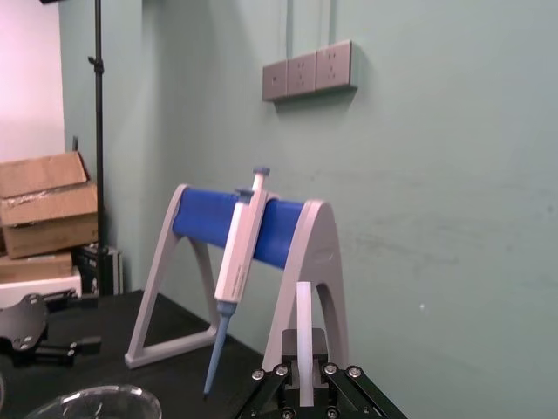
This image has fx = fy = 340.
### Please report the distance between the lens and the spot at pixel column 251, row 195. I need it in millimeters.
358 millimeters.

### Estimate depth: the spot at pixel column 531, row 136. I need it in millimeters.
518 millimeters.

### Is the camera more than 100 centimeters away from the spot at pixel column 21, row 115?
Yep.

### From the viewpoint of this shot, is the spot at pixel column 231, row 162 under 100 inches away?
Yep.

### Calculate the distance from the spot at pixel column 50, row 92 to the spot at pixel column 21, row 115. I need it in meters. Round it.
0.24 meters.

